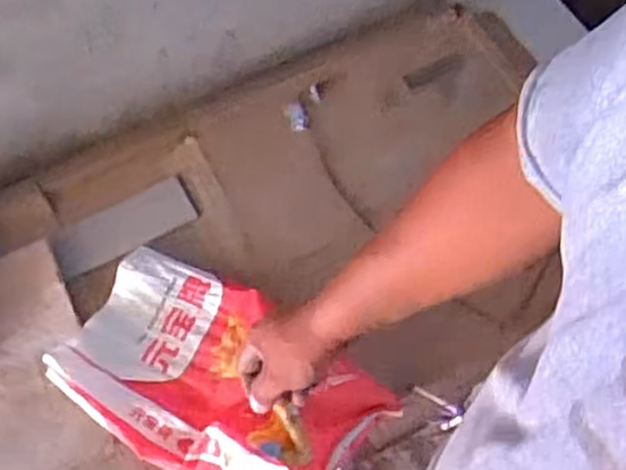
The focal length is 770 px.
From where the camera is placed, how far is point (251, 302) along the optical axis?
1.718 meters

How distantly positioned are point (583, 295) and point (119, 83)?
170.5 cm

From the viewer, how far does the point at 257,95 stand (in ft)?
6.838

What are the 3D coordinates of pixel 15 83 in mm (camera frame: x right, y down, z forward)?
(-676, -344, 1762)

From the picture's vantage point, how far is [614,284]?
1.011ft

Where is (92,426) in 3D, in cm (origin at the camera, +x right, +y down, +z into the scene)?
(-47.2, 40.9, 164.1)

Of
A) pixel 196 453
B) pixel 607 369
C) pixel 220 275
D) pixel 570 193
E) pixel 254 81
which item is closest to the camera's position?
pixel 607 369

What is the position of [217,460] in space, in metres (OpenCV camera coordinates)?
(-0.191, 0.448, 1.521)

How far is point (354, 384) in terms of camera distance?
1.555 m

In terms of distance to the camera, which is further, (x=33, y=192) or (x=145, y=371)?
(x=33, y=192)

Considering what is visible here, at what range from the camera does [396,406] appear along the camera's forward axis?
1.563 metres

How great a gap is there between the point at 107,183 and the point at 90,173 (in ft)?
0.157

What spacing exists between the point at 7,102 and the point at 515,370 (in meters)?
1.629

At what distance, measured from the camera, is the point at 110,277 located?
1.846 meters

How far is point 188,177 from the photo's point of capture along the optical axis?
6.398 feet

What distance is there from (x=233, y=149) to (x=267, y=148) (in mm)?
84

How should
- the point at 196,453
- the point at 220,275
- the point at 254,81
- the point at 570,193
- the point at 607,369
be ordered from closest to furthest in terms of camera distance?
the point at 607,369, the point at 570,193, the point at 196,453, the point at 220,275, the point at 254,81

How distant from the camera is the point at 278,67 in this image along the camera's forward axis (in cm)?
205.6

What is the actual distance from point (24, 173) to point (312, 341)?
58.74 inches

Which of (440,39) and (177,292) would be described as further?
(440,39)

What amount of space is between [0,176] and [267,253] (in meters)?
0.718

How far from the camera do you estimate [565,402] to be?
32.9 cm

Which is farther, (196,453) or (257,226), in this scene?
(257,226)
